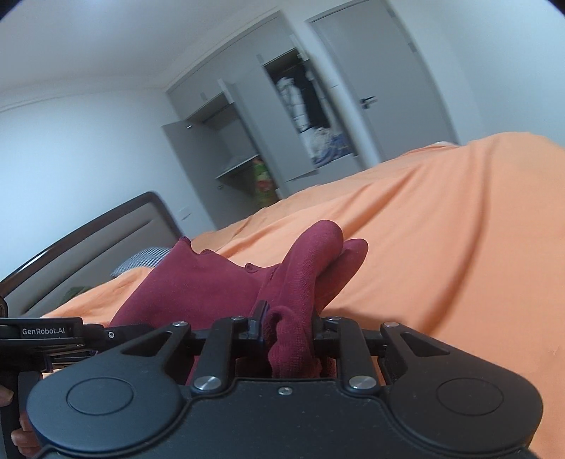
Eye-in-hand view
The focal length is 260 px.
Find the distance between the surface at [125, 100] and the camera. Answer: Looks like 2.20 metres.
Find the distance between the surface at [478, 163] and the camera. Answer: Looks like 0.42 metres.
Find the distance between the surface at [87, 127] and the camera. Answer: Looks like 1.75 metres.
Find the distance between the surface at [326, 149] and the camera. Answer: Looks like 2.64 metres.
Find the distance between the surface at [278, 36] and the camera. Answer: Looks like 2.18 metres.
